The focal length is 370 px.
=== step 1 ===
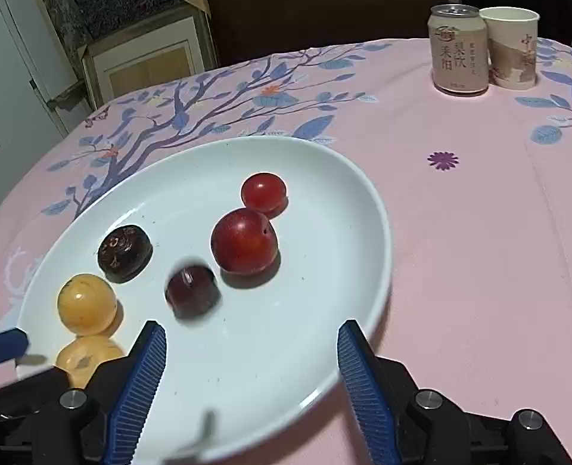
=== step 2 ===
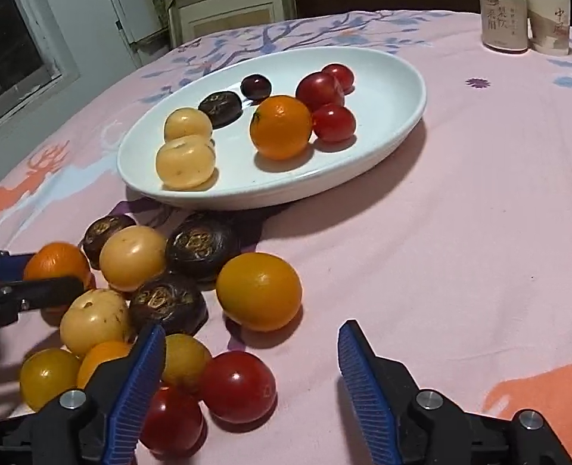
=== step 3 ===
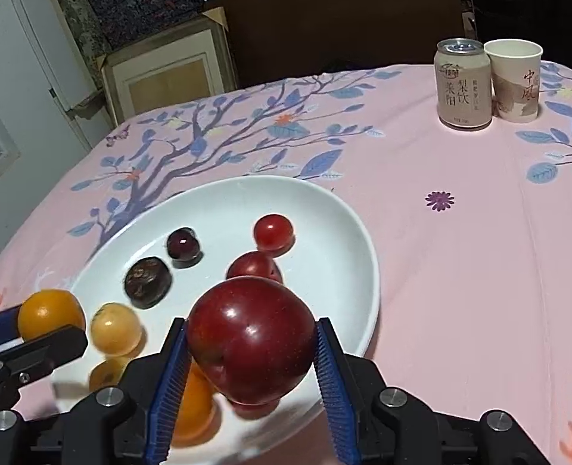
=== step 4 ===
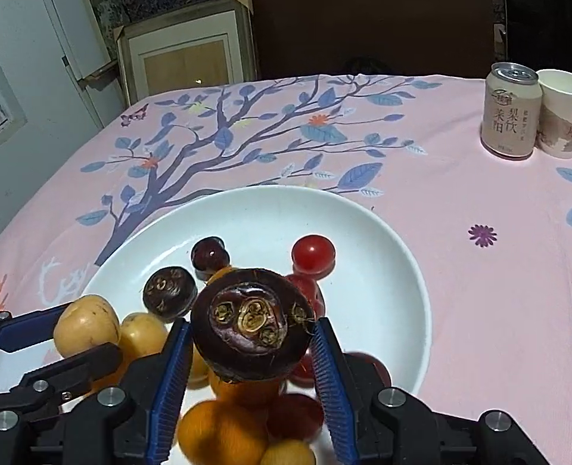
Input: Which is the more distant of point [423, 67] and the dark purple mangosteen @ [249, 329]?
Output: point [423, 67]
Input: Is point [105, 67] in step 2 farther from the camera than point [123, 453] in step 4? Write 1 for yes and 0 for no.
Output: 1
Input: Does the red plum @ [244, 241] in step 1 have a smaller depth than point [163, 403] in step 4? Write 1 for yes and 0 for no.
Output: 0
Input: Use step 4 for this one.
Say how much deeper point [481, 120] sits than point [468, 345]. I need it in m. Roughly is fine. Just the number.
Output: 0.18
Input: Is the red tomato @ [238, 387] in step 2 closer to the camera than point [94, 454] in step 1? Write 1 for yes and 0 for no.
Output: 0
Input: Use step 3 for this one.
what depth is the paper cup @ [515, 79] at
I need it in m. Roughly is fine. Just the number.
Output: 0.31
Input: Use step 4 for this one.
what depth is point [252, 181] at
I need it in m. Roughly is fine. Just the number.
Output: 0.39
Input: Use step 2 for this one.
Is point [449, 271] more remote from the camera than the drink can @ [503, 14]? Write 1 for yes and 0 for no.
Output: 0
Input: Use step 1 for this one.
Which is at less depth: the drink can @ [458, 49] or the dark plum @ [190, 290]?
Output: dark plum
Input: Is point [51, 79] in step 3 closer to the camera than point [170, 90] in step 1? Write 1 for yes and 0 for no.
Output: 0
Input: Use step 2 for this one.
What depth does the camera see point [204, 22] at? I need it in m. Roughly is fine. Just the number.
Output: 1.39
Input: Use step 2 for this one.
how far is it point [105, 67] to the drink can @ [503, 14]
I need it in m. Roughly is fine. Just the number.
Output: 1.51
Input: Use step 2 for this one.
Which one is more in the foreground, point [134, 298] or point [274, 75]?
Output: point [134, 298]
